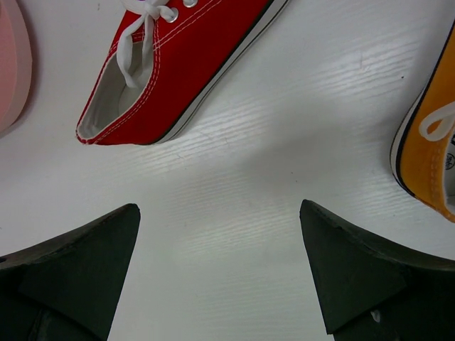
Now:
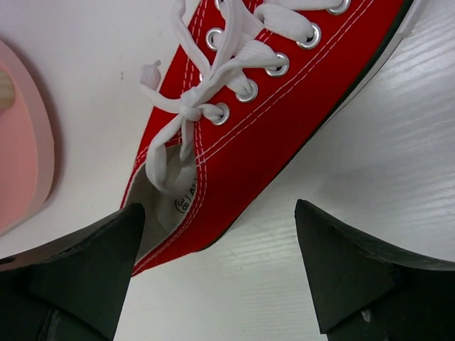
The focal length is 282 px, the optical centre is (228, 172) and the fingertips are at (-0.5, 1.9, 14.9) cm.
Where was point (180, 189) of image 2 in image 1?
[142, 83]
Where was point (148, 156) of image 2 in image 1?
[119, 44]
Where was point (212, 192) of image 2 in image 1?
[164, 77]
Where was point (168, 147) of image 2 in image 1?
[134, 42]
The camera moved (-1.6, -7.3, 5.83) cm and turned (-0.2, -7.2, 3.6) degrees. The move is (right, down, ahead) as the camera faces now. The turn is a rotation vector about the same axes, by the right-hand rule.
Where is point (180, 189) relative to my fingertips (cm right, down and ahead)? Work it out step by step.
Match in image 1: (142, 83)
Lens distortion: small
Without the rotation = (142, 83) rotated by (0.2, 7.2, -3.6) degrees = (174, 89)
Shift in y = 89 - 189 = -100 px
Pixels from centre = 89 - 172 = -83 px
Depth = (focal length * move down - pixels from centre * move ahead) / shift = (282 * (-7.3) - (-83) * 5.83) / (-100) = (-2058.6 - (-483.89)) / (-100) = -1574.71 / (-100) = 15.7 cm
Right of the camera = (x - centre x) * depth / focal length = (180 - 228) * 15.7 / 282 = -2.7 cm
Down from the camera = (y - centre y) * depth / focal length = (189 - 172) * 15.7 / 282 = 0.9 cm
From the fingertips = (right, down, depth) - fingertips = (-2.7, 0.9, 15.7) - (-0.5, 1.9, 14.9) = (-2.2, -1.0, 0.8) cm
Is that point where the fingertips would close? maybe
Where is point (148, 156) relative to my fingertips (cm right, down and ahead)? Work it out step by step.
Match in image 1: (119, 44)
Lens distortion: small
Without the rotation = (119, 44) rotated by (0.2, 7.2, -3.6) degrees = (150, 54)
Shift in y = 54 - 156 = -102 px
Pixels from centre = 54 - 172 = -118 px
Depth = (focal length * move down - pixels from centre * move ahead) / shift = (282 * (-7.3) - (-118) * 5.83) / (-102) = (-2058.6 - (-687.94)) / (-102) = -1370.66 / (-102) = 13.4 cm
Right of the camera = (x - centre x) * depth / focal length = (148 - 228) * 13.4 / 282 = -3.8 cm
Down from the camera = (y - centre y) * depth / focal length = (156 - 172) * 13.4 / 282 = -0.8 cm
From the fingertips = (right, down, depth) - fingertips = (-3.8, -0.8, 13.4) - (-0.5, 1.9, 14.9) = (-3.3, -2.7, -1.5) cm
Is that point where the fingertips would close? no
